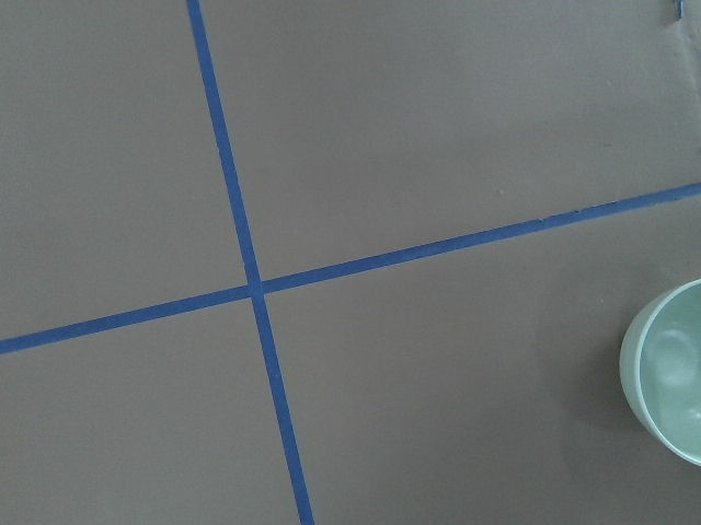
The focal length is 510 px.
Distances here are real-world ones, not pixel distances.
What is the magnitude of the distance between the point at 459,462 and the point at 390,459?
0.05 metres

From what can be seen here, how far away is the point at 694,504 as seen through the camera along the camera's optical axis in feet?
1.33

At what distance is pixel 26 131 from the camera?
383 mm

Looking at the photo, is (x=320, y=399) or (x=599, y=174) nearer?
(x=320, y=399)

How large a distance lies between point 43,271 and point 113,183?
83 millimetres

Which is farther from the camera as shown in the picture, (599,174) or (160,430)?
(599,174)

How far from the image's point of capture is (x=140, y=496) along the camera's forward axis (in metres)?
0.37

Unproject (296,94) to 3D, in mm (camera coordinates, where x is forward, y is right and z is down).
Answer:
(402, -43, -135)

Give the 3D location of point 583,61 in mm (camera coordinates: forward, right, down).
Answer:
(424, 194, -170)

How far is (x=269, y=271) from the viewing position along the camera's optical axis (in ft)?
1.28

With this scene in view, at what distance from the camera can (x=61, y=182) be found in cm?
38.3

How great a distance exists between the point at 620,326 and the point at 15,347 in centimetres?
46.5

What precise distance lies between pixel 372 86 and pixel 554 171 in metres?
0.16

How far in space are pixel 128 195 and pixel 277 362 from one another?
17.0 cm

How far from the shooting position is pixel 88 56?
0.39m

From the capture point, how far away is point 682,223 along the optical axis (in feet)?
1.38

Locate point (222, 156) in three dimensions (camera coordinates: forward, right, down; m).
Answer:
(0.394, -0.099, -0.084)

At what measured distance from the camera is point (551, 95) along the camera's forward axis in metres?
0.42

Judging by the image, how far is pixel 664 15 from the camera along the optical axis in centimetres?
43.3

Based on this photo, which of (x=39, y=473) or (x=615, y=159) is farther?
(x=615, y=159)

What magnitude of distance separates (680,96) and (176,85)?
1.363ft
